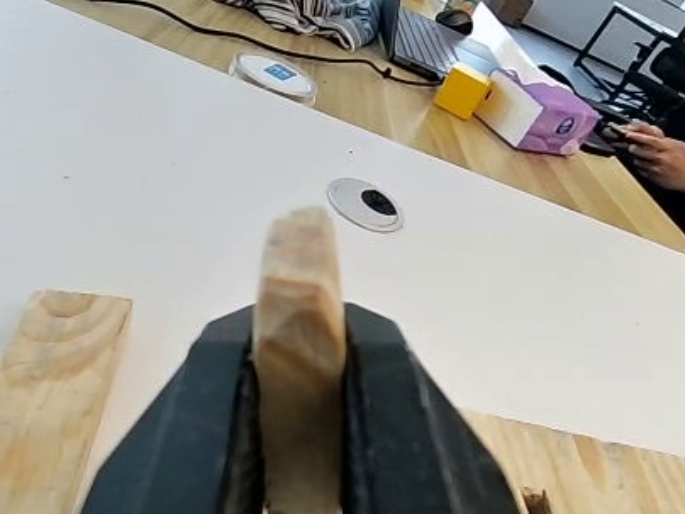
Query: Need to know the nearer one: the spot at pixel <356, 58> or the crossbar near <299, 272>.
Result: crossbar near <299, 272>
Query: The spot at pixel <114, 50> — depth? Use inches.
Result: 15.5
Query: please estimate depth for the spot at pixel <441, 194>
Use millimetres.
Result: 445
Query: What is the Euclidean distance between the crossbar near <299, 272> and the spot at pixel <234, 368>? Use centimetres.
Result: 1.6
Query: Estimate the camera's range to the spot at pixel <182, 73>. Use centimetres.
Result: 41.1
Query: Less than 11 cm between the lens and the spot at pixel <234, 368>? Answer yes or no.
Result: yes
